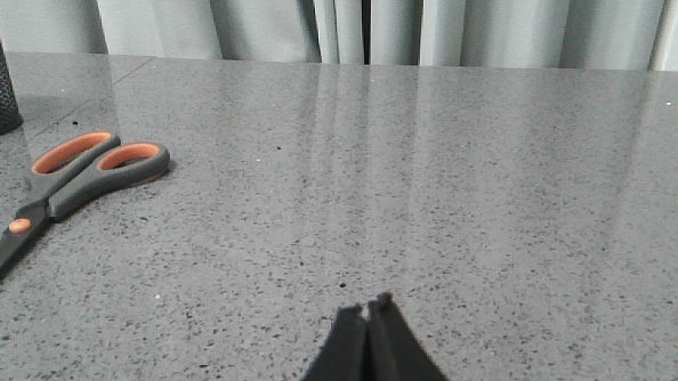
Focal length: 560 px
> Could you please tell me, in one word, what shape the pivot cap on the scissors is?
Round
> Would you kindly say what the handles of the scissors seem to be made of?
The handles seem to be made of plastic.
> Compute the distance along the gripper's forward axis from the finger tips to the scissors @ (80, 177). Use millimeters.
225 millimeters
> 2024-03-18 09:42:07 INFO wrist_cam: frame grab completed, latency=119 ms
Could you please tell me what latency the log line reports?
119 ms
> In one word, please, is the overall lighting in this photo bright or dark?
Bright
